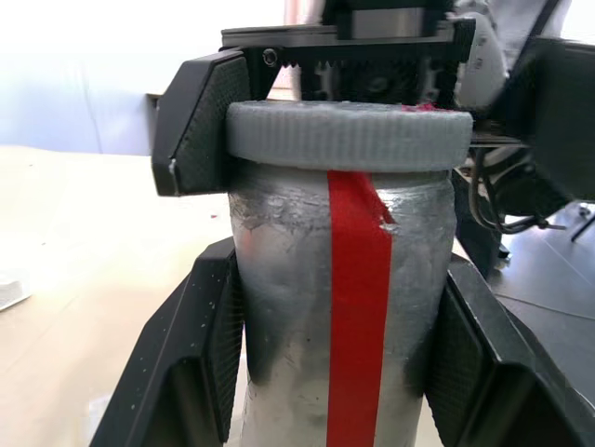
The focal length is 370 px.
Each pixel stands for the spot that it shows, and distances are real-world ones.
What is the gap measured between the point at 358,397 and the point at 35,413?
0.821ft

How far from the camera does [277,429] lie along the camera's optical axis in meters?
0.078

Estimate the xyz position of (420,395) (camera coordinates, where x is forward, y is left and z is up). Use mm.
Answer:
(79, -27, -37)

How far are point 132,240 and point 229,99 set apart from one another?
1.261 feet

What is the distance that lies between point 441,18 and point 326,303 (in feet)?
0.300

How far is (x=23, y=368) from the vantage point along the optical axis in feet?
0.839

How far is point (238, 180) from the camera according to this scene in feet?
0.223

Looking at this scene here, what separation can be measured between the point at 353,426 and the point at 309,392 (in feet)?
0.039

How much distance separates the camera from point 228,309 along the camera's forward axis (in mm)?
72

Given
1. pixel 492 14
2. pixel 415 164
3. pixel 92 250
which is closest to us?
pixel 415 164

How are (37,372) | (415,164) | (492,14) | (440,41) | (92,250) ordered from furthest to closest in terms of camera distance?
(92,250) > (37,372) > (492,14) > (440,41) > (415,164)

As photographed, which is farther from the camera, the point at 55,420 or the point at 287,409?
the point at 55,420

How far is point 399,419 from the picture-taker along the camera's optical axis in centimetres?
7.6

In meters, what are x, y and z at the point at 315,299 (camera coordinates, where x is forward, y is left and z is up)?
(0.063, -0.003, -0.013)

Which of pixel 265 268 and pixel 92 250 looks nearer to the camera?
pixel 265 268

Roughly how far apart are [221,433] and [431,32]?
11.5cm

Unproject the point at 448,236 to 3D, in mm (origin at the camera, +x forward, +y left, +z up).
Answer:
(67, -28, -2)

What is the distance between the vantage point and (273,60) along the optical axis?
0.367 feet

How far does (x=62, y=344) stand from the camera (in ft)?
0.908

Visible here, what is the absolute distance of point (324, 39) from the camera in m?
0.107

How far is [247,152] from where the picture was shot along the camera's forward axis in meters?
0.063

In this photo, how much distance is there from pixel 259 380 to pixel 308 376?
0.015m

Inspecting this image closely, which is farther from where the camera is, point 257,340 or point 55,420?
point 55,420
